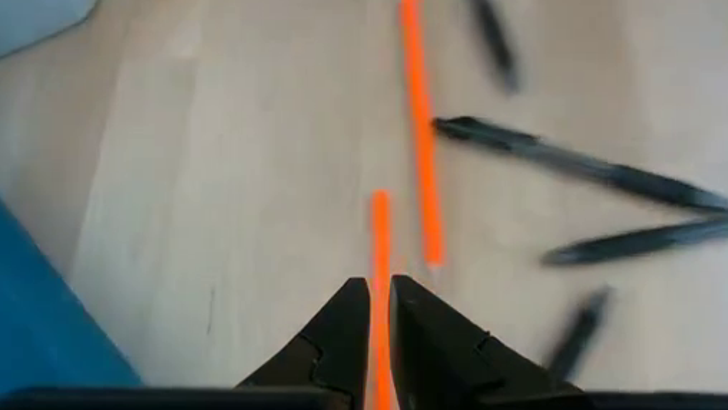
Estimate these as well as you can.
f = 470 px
hey which is further back, the spot at (x=262, y=253) or the spot at (x=48, y=12)
A. the spot at (x=48, y=12)
B. the spot at (x=262, y=253)
-> A
The spot at (x=695, y=82) — depth?
A. 111.5 centimetres
B. 52.7 centimetres
C. 24.9 centimetres
-> C
Say the depth of the spot at (x=202, y=280).
A. 12.9 centimetres
B. 21.4 centimetres
-> B
Find the depth of the spot at (x=487, y=158).
A. 23.5 centimetres
B. 44.8 centimetres
-> A
Find the distance between the spot at (x=251, y=361) and the camera.
A. 92.2 centimetres
B. 55.4 centimetres
C. 33.3 centimetres
D. 20.0 centimetres
-> D
What depth would a depth sensor at the camera report for the spot at (x=105, y=320)?
A. 11.7 centimetres
B. 20.7 centimetres
-> B
